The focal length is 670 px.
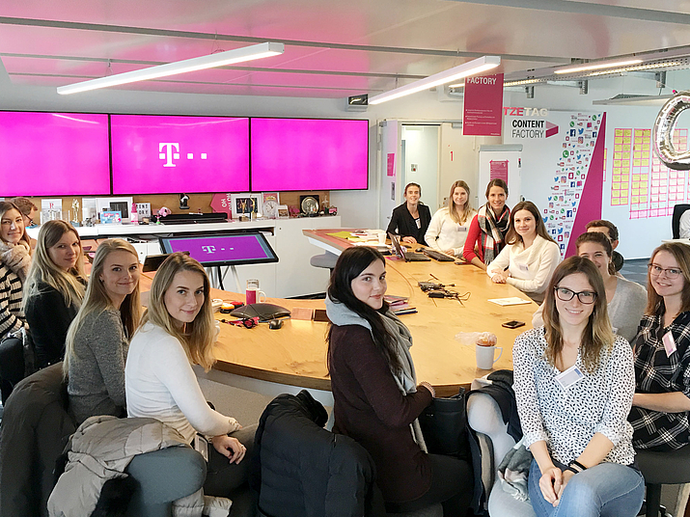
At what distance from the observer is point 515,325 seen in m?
3.82

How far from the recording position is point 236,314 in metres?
4.06

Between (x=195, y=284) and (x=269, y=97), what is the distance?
684cm

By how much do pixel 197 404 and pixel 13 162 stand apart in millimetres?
6329

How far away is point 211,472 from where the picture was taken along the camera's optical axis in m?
2.71

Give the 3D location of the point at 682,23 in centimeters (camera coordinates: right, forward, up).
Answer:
(238, 474, 166)

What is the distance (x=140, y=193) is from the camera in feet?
27.9

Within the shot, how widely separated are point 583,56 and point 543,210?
5121 millimetres

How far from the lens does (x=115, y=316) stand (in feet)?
9.89

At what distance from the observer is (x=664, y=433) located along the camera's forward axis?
2768 mm

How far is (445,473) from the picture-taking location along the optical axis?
2.68 metres

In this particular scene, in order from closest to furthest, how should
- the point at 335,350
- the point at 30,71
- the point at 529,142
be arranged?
the point at 335,350 → the point at 30,71 → the point at 529,142

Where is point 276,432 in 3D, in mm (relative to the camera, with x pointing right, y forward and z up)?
(-242, 2358, -614)

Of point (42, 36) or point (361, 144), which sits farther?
point (361, 144)

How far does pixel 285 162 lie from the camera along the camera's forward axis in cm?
928

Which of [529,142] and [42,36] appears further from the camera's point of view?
[529,142]

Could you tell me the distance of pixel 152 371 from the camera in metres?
2.60

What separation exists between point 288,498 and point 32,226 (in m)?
7.00

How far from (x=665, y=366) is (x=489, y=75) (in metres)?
4.94

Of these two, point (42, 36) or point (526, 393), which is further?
point (42, 36)

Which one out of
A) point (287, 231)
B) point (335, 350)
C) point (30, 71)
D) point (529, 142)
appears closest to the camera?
point (335, 350)

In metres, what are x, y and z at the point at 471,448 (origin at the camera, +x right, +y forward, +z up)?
(0.52, 2.77, -0.78)

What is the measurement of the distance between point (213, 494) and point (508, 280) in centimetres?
313
